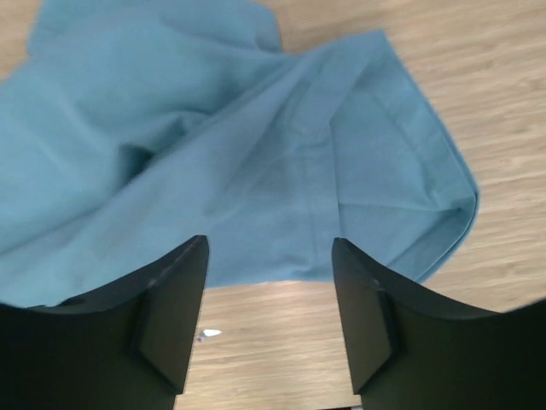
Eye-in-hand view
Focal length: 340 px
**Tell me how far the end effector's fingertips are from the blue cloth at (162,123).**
Distance from the fingertips to the blue cloth: 13.4 cm.

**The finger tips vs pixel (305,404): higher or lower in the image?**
In the image, the finger tips appear higher than pixel (305,404).

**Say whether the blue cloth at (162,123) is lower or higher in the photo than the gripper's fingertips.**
In the photo, the blue cloth at (162,123) appears higher than the gripper's fingertips.

